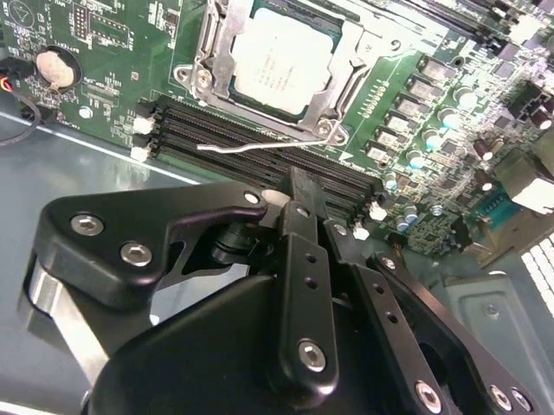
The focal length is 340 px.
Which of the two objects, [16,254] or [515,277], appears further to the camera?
[515,277]

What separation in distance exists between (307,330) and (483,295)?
165mm

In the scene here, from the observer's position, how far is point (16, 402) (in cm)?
11.5

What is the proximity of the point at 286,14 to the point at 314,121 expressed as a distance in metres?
0.06

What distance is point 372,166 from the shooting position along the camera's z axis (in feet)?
0.69

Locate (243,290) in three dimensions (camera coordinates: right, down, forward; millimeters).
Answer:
(-8, 21, 84)

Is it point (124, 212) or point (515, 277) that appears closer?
point (124, 212)

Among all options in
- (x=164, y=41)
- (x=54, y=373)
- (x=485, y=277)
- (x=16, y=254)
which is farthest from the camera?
(x=485, y=277)

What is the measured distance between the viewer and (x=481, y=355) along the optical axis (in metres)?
0.09

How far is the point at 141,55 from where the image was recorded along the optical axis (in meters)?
0.18

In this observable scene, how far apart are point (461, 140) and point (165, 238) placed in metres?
0.18

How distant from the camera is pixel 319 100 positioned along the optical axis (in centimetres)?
18.0

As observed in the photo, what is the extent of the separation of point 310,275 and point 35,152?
0.628 ft

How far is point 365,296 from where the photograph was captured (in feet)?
0.30

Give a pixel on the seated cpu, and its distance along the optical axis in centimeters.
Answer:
(281, 60), 16.7 centimeters

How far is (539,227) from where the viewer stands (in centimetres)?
18.8

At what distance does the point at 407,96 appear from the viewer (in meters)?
0.18

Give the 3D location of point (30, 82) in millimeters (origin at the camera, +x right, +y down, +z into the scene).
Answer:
(-145, -72, 200)
